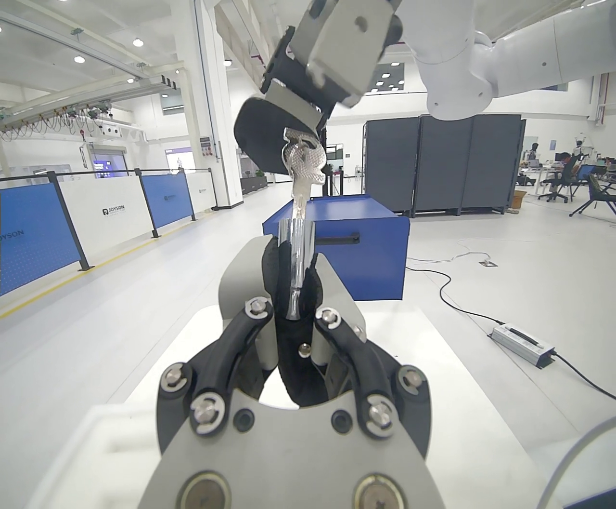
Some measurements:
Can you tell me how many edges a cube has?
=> A cube has 12 edges.
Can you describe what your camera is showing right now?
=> My gripper is holding a shiny metal object over a white surface in a large bright hall, with another robot gripper close in front, a blue box behind and dark partition panels in the background.
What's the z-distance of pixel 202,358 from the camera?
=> 0.08 metres
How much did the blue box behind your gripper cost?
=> I can't tell that from the photo.
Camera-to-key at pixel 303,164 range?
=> 0.13 metres
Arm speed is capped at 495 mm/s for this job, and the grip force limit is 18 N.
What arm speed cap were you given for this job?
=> 495 mm/s.
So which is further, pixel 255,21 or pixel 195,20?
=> pixel 255,21
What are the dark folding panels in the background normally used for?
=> Dividing or screening off space.
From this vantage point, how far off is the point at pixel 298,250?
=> 0.12 metres
